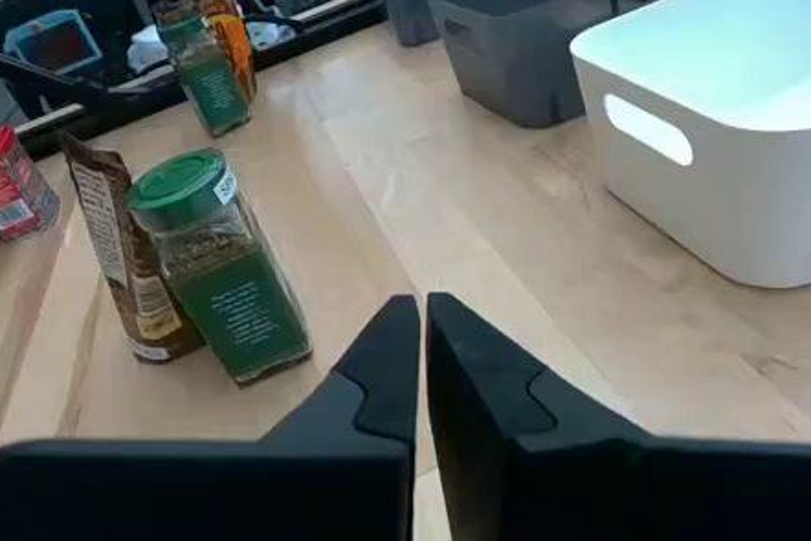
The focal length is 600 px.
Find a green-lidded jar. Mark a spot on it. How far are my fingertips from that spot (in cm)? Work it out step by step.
Where the fingertips would meet: pixel (418, 314), depth ≈ 10.9 cm
Green-lidded jar: pixel (188, 208), depth ≈ 23.5 cm
Forward = object depth − fingertip depth = 23.5 − 10.9 = 12.6 cm
Right of the fingertips ≈ -7.9 cm
Down from the fingertips ≈ -2.1 cm
Total distance = √(forward² + right² + down²) = √(12.6² + (-7.9)² + (-2.1)²) = 15.0 cm
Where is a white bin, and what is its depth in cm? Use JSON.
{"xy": [764, 81], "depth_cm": 34.0}
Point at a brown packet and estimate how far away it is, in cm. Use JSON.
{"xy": [160, 329], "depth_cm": 30.9}
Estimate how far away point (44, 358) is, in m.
0.361
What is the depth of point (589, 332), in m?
0.253
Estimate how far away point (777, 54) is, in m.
0.334
